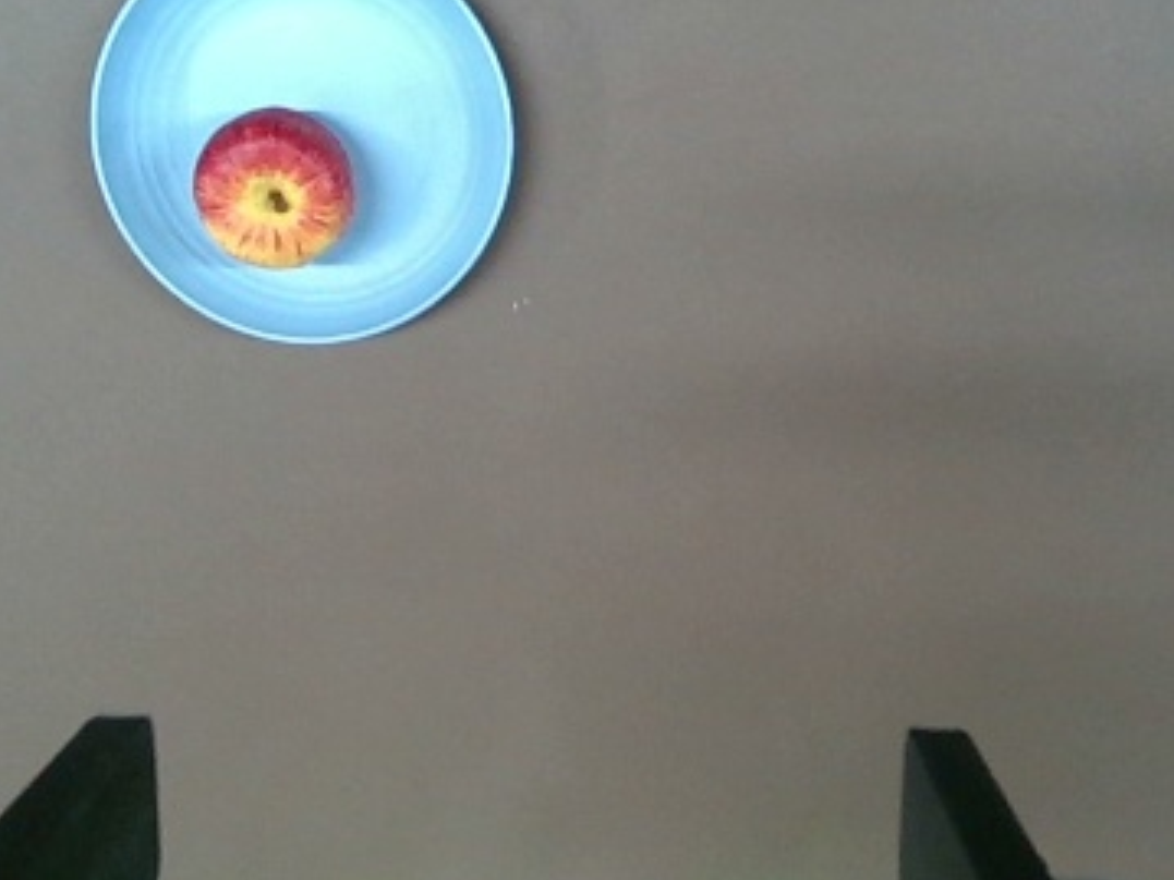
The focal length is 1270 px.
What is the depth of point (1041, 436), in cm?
65.6
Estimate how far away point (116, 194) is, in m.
0.600
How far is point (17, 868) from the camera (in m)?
0.115
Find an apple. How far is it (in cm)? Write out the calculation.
Position in the image: (269, 168)
Edges: (194, 188), (351, 188)
Apparent size = 351 - 194 = 157 px
True size ~ 6.8 cm
Distance from the camera = focal length * true size / apparent size = 1270 * 6.8 / 157 = 55.0 cm
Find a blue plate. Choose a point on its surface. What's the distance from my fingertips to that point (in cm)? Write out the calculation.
Where the fingertips would meet: at (532, 800), depth ~ 16.4 cm
Blue plate: at (315, 14), depth ~ 59.9 cm
Ahead = object depth - fingertip depth = 59.9 - 16.4 = 43.5 cm
Right of the fingertips ~ -13.0 cm
Down from the fingertips ~ -20.7 cm
Straight-line distance = sqrt(ahead**2 + right**2 + down**2) = sqrt(43.5**2 + (-13.0)**2 + (-20.7)**2) = 49.9 cm
